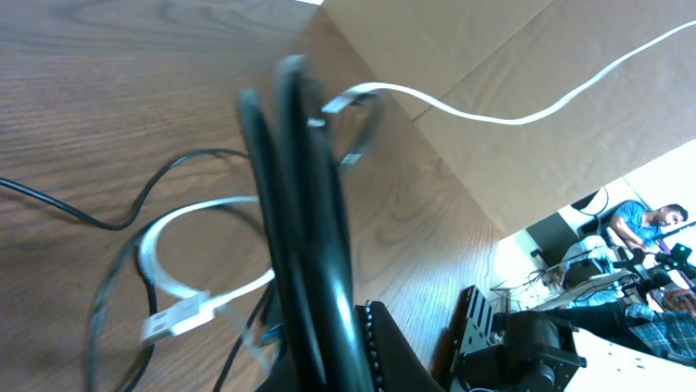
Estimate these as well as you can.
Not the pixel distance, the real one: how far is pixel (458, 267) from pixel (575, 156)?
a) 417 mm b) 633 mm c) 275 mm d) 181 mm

a)

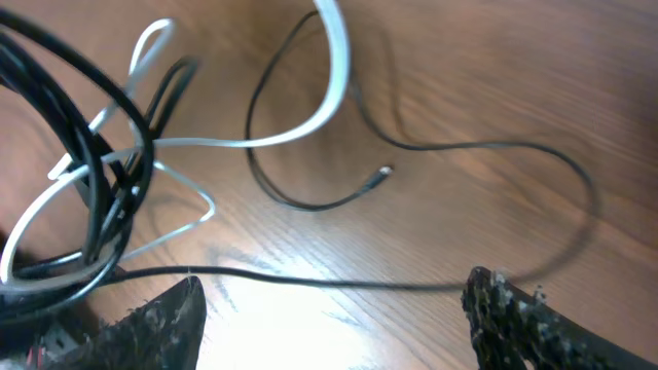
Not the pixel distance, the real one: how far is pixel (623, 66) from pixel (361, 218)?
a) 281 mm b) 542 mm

a)

